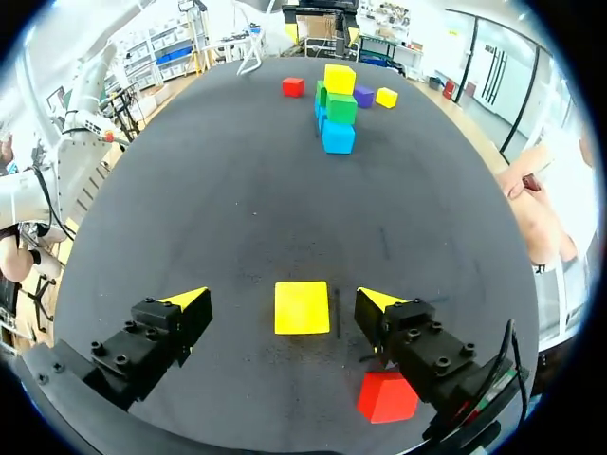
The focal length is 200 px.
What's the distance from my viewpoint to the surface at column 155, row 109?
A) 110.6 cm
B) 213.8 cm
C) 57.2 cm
B
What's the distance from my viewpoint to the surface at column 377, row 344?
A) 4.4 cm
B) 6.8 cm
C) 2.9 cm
B
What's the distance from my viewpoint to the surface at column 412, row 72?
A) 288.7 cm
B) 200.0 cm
A
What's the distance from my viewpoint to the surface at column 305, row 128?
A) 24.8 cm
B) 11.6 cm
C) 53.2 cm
A
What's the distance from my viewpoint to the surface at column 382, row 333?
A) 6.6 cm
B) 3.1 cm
A
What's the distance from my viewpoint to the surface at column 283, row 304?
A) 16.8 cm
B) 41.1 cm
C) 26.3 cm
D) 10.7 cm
D
